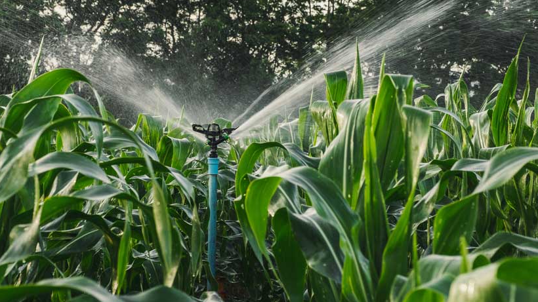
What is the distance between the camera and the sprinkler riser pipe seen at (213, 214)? 1.87 m
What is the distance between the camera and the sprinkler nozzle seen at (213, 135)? 2.03 m
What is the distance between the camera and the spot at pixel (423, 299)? 1.04 m
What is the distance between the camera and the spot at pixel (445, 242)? 1.30 m
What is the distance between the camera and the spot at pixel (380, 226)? 1.31 m
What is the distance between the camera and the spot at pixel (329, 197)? 1.28 m
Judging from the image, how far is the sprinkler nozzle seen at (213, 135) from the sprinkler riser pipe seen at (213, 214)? 0.27 m
